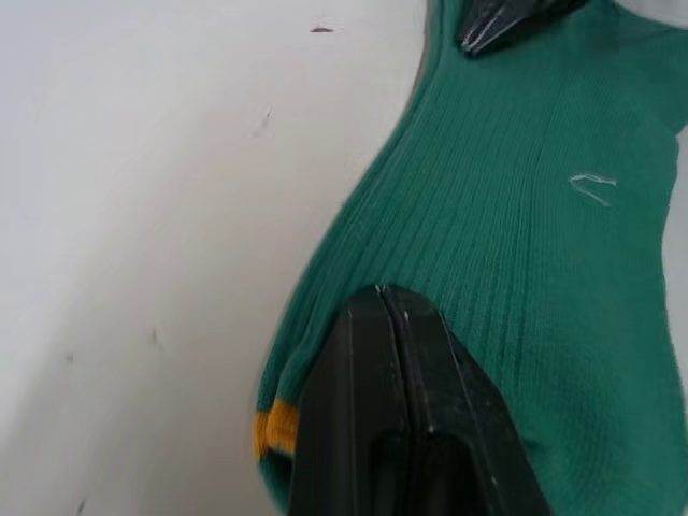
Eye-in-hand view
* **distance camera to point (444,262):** 10.2 centimetres
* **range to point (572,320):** 10.1 centimetres
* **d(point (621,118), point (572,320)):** 7.9 centimetres
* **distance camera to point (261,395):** 8.4 centimetres
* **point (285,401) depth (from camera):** 7.8 centimetres
